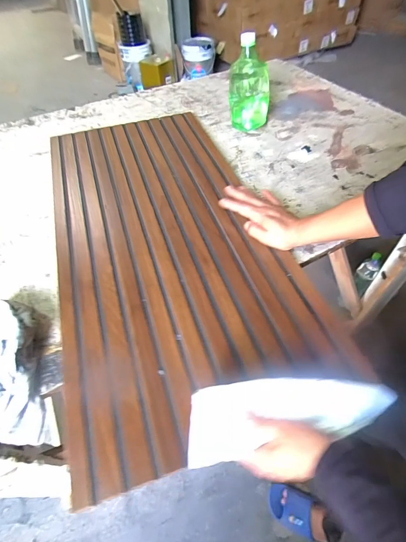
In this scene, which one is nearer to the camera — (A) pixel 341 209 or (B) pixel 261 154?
(A) pixel 341 209

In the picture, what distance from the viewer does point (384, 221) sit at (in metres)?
0.340

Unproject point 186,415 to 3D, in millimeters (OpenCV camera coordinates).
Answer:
(-20, 168, 339)

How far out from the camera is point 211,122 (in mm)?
790

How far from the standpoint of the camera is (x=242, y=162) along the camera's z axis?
667mm

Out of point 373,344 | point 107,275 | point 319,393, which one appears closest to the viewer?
point 319,393

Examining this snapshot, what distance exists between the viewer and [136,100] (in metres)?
0.874

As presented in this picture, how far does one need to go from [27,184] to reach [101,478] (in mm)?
591

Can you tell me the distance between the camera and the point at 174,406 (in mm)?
346

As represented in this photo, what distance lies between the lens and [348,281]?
1.210 m

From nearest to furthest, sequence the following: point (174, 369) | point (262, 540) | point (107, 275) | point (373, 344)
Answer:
point (174, 369) → point (107, 275) → point (262, 540) → point (373, 344)

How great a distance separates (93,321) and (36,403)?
11.9 cm

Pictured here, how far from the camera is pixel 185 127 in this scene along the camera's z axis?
751mm

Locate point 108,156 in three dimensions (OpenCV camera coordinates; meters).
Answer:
(-0.219, -0.266, 0.674)

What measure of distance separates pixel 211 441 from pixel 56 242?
420 mm

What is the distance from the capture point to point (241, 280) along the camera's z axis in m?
0.457

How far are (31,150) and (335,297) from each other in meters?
1.347

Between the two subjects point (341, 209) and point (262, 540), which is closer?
point (341, 209)

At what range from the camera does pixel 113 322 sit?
1.349ft

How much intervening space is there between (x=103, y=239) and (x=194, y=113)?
0.508 meters

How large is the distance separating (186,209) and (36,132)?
0.521 m

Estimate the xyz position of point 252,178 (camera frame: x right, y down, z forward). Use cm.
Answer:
(10.7, -20.0, 63.4)

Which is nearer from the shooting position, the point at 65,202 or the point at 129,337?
the point at 129,337
